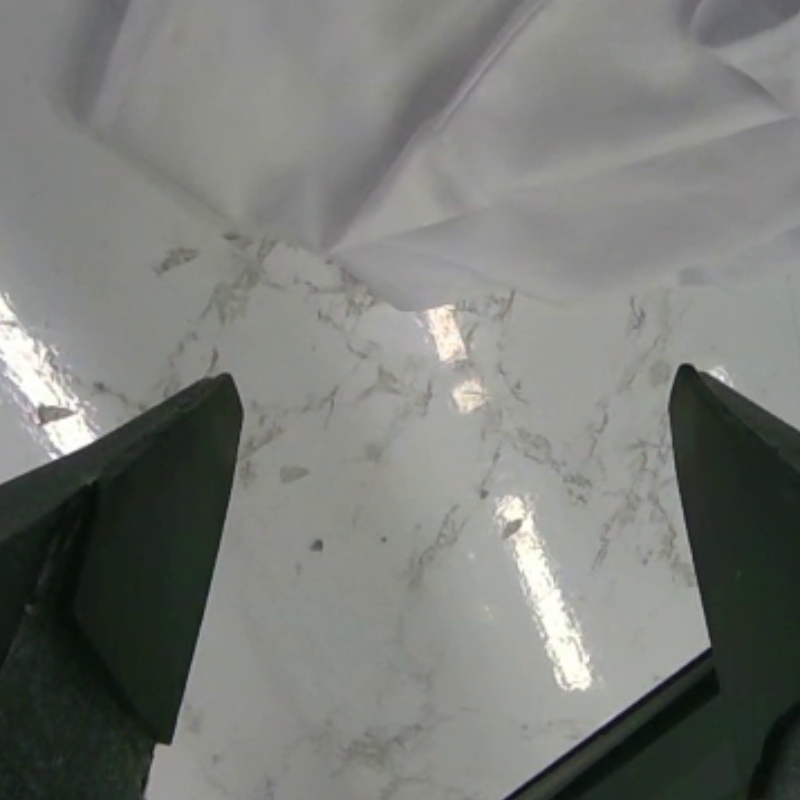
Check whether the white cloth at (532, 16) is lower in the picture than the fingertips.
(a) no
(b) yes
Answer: (a)
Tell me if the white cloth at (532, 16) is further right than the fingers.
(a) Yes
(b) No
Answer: (a)
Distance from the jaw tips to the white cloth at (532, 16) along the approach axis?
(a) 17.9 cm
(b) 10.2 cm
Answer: (a)
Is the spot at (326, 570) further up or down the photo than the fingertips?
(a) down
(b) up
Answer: (a)
